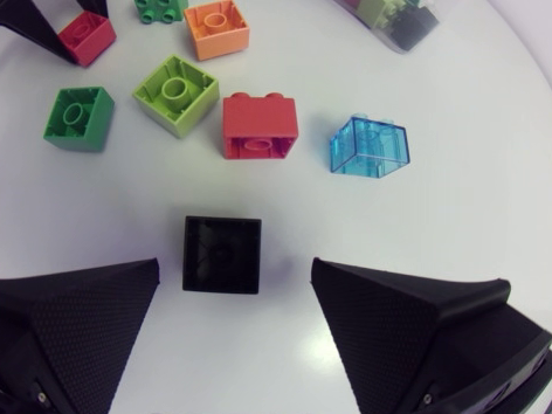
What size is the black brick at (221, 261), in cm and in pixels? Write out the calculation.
Actual span ≈ 3.2 cm
Endpoints: (220, 293), (223, 218)
Apparent span = √((223 - 220)² + (293 - 218)²) = 75 px
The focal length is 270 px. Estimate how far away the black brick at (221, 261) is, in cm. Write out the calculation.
Depth = focal length · actual span / apparent span = 270 · 3.2 / 75 = 11.5 cm
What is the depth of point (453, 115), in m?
0.149
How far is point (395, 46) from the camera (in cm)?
15.1
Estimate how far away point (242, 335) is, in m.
0.123
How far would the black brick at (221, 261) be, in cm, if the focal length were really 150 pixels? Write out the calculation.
Depth = focal length · actual span / apparent span = 150 · 3.2 / 75 = 6.4 cm
